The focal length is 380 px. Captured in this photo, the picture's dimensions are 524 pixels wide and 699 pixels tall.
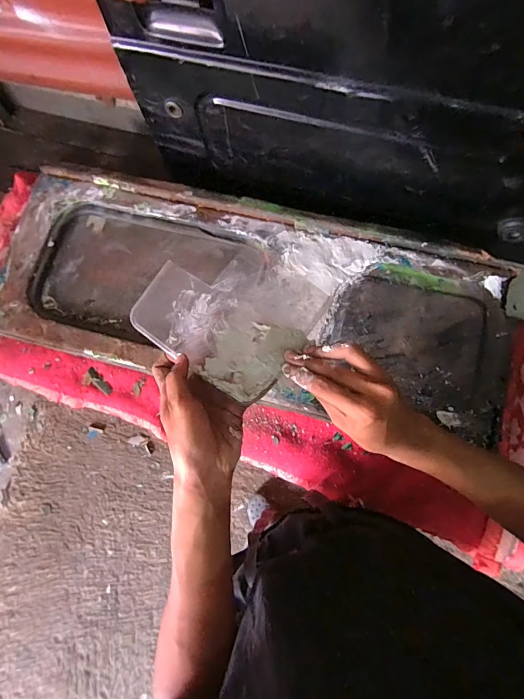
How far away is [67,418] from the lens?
143.0 centimetres

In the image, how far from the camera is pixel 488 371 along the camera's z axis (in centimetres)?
67.9

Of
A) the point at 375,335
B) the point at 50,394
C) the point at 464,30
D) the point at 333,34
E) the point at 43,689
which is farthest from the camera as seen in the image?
the point at 43,689

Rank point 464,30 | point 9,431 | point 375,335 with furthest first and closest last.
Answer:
1. point 9,431
2. point 375,335
3. point 464,30

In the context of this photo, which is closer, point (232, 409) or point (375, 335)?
point (232, 409)

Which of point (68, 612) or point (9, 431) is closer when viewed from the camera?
point (68, 612)

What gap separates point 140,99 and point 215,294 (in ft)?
1.632

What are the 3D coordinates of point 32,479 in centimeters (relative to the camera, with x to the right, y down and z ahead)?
(-82.8, 47.2, 136.6)

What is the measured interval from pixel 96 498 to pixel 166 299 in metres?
1.201

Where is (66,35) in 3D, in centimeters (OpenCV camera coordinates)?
(-35.2, -56.5, 70.7)

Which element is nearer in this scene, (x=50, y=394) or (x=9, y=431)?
(x=50, y=394)

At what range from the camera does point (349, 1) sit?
1.535ft

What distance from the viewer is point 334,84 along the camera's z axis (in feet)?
1.821

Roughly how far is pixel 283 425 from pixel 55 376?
18.81 inches

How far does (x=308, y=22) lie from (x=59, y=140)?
700mm

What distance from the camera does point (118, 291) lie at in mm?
780

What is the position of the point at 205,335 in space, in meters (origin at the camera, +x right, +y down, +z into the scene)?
(-0.058, -0.014, 0.394)

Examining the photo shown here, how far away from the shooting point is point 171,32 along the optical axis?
0.555m

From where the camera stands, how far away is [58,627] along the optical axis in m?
1.234

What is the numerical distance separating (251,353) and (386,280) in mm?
453

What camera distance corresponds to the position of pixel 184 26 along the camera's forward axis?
54.3cm

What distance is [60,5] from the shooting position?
0.656 m

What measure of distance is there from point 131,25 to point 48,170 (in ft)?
1.240
